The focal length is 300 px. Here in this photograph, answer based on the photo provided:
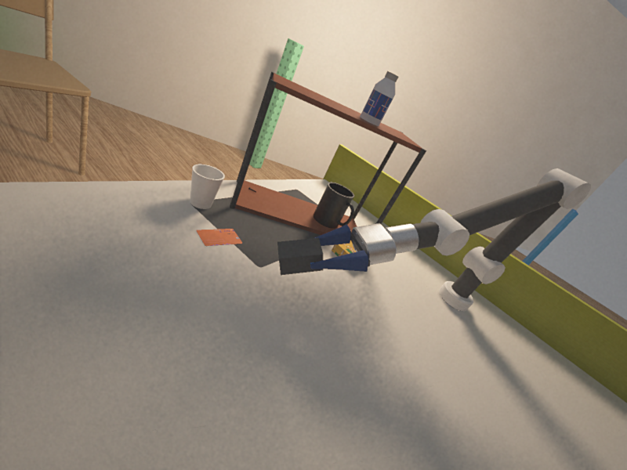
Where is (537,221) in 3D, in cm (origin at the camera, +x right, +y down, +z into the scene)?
(52.6, -3.2, 71.5)

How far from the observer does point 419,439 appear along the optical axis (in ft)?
1.50

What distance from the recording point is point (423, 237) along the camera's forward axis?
59.4 centimetres

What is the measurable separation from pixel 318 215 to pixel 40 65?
5.448ft

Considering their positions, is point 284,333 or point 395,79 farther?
point 395,79

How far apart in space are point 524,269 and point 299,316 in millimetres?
727

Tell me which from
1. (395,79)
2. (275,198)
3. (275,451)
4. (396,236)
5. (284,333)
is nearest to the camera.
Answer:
(275,451)

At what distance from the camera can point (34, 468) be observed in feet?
0.90

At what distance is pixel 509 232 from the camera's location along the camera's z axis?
74.7 centimetres

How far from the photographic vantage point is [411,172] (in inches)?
30.42

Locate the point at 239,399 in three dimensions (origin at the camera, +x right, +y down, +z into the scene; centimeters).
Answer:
(-9.6, 21.4, 39.6)

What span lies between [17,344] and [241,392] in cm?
26.2

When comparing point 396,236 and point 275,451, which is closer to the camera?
point 275,451

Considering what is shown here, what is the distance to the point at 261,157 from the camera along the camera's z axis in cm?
274.5

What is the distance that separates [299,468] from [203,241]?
0.42 meters

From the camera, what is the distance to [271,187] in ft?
3.23

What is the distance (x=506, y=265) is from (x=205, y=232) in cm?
86.3

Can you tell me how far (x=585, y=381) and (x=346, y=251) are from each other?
28.23 inches

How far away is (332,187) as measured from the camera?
90.3 cm

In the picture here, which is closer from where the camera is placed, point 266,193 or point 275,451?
point 275,451

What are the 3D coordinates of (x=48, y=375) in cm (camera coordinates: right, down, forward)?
(-28.9, 15.4, 33.3)

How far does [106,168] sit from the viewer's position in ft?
5.99

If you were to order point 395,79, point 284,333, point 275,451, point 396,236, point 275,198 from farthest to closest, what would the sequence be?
1. point 275,198
2. point 395,79
3. point 396,236
4. point 284,333
5. point 275,451
